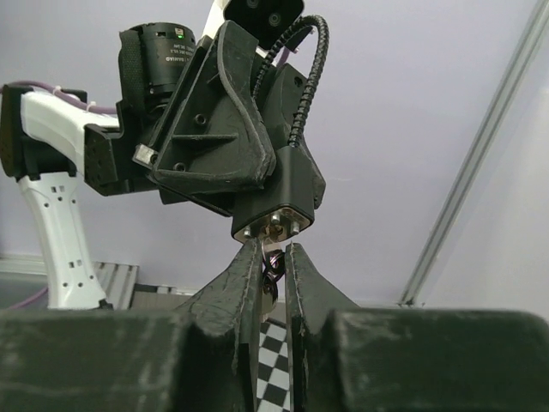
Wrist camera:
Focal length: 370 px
distance camera to the surface at <74, 200>: 519 millimetres
depth to the surface at <12, 232>: 762 millimetres
the surface at <377, 160> distance to camera: 838 millimetres
more remote of the surface at <210, 179> and the surface at <133, 69>: The surface at <133, 69>
